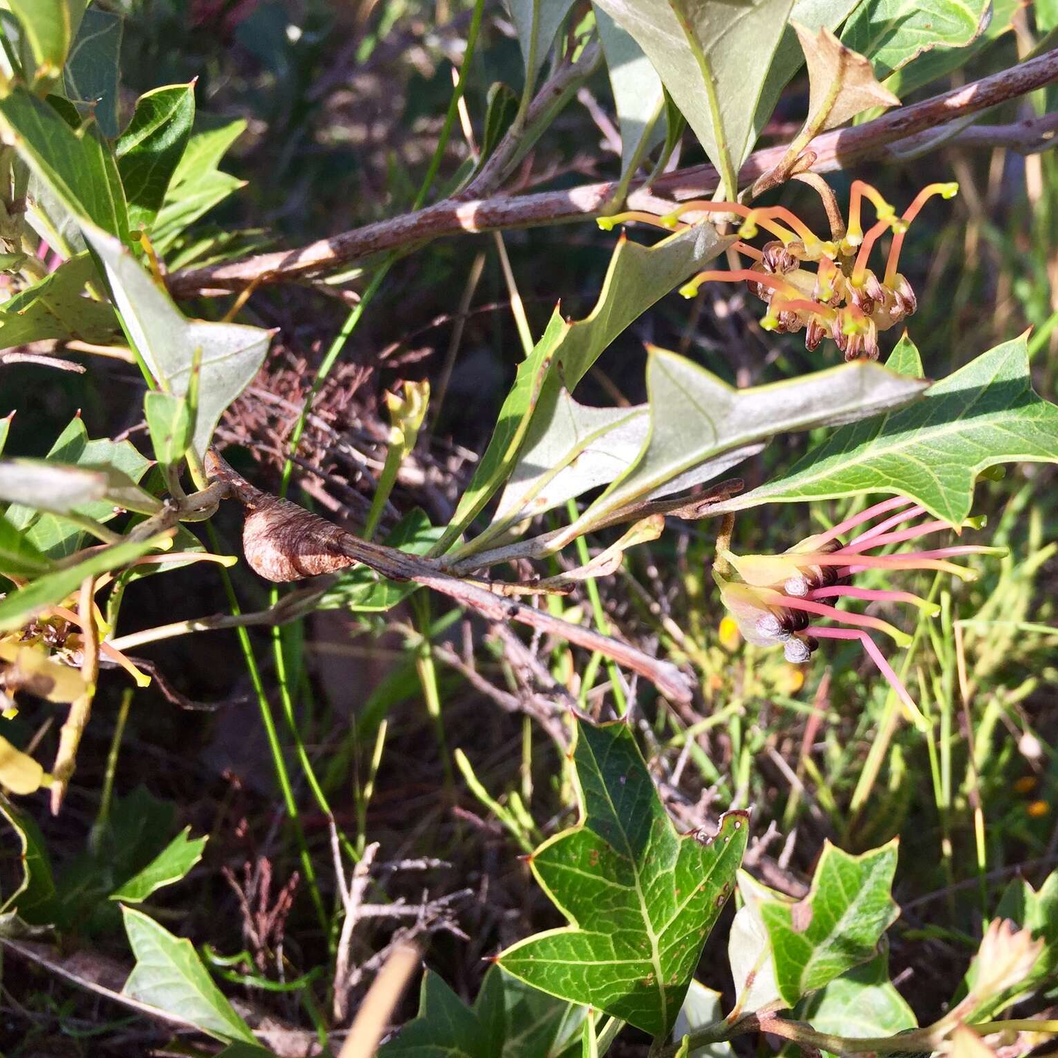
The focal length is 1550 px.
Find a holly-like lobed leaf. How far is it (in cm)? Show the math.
Location: (736, 422)
Edge pixels: (575, 526), (922, 379)
Size in the image = sqrt((922 - 575)**2 + (526 - 379)**2) = 377 px
Physical size ~ 5.7 cm
Distance = focal length * physical size / size in the image = 1550 * 5.7 / 377 = 23.4 cm
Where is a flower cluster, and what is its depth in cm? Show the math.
Location: (832, 273)
Edge pixels: (598, 222), (911, 286)
Size in the image = sqrt((911 - 598)**2 + (286 - 222)**2) = 319 px
Physical size ~ 5.5 cm
Distance = focal length * physical size / size in the image = 1550 * 5.5 / 319 = 26.7 cm
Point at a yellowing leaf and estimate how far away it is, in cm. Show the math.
Location: (837, 80)
Edge pixels: (798, 23), (856, 114)
Size in the image = sqrt((856 - 798)**2 + (114 - 23)**2) = 108 px
Physical size ~ 1.8 cm
Distance = focal length * physical size / size in the image = 1550 * 1.8 / 108 = 25.8 cm
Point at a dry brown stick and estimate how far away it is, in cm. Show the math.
Location: (333, 550)
Edge pixels: (206, 465), (688, 682)
Size in the image = sqrt((688 - 206)**2 + (682 - 465)**2) = 529 px
Physical size ~ 9.1 cm
Distance = focal length * physical size / size in the image = 1550 * 9.1 / 529 = 26.7 cm
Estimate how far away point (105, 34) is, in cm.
32.3
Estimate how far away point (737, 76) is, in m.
0.263
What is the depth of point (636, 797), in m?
0.276
